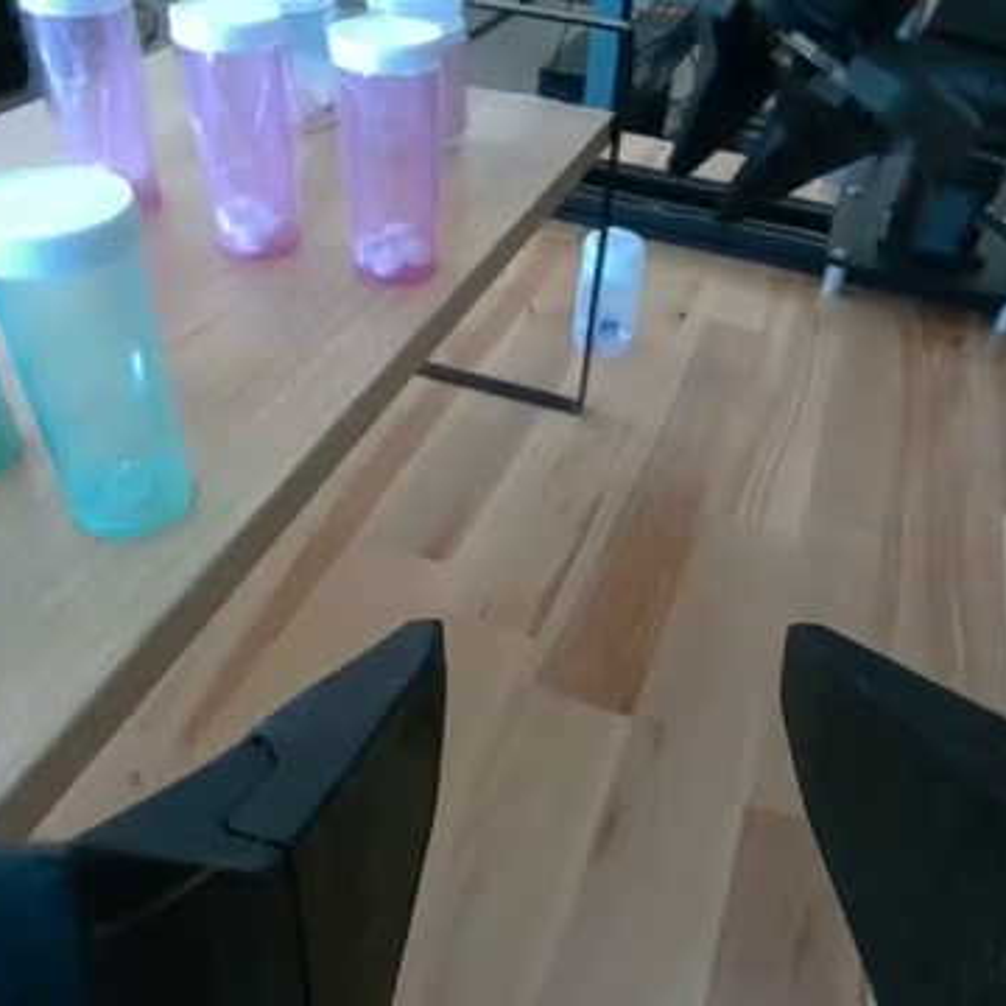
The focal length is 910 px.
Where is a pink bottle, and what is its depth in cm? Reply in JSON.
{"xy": [236, 135], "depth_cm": 22.9}
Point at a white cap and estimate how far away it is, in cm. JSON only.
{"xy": [43, 222], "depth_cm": 13.1}
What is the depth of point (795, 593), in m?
0.37
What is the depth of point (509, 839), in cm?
28.4
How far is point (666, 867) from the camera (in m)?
0.28
